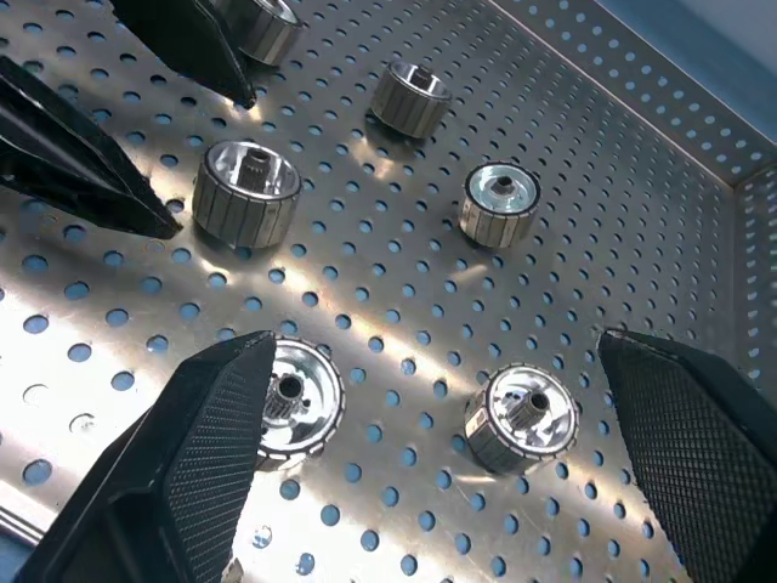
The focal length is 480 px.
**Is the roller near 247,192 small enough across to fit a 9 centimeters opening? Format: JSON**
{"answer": true}

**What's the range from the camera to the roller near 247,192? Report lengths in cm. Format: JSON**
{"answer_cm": 17.3}

